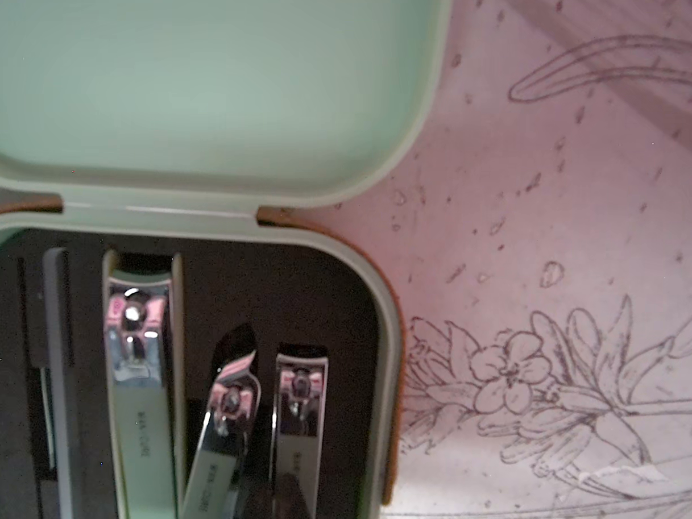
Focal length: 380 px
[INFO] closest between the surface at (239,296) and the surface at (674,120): surface at (239,296)
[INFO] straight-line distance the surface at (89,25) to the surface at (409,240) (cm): 9
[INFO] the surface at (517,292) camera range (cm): 11
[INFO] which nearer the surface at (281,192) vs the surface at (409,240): surface at (281,192)
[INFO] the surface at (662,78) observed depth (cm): 11
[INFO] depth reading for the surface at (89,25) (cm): 7
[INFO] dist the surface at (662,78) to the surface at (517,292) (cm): 5
